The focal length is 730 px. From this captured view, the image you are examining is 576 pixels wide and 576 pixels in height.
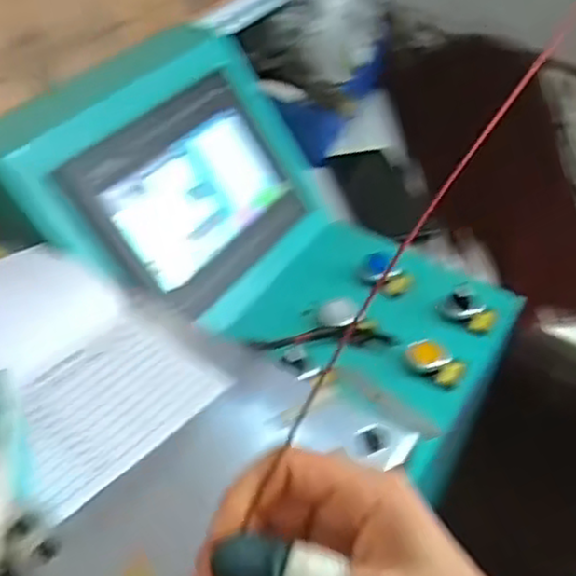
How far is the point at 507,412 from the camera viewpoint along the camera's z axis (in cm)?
129.5

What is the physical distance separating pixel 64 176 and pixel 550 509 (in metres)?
1.061

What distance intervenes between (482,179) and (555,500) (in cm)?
70.9

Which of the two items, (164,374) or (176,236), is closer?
(164,374)

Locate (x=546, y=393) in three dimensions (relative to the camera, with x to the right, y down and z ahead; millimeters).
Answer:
(454, 186, 1247)

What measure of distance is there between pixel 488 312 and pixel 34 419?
0.383m

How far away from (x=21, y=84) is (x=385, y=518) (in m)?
0.443

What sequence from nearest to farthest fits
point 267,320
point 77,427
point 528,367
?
point 77,427 → point 267,320 → point 528,367

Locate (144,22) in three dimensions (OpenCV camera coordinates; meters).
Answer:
(-0.121, -0.225, 0.641)

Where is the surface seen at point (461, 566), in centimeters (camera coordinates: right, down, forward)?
(6.8, 10.9, 27.8)

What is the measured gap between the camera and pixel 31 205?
1.724 feet

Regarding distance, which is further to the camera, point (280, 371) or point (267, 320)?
point (267, 320)

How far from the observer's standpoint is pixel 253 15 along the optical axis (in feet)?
2.655

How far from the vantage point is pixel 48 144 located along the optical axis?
1.781ft

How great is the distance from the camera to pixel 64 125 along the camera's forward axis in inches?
21.86

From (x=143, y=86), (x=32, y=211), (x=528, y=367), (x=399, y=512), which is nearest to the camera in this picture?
(x=399, y=512)

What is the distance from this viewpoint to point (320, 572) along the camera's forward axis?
26.7 cm

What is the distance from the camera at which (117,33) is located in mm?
625

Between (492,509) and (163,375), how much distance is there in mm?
1039

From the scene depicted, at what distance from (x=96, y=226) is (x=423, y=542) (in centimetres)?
36.5

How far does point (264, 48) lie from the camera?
0.858m

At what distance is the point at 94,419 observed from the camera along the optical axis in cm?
42.9
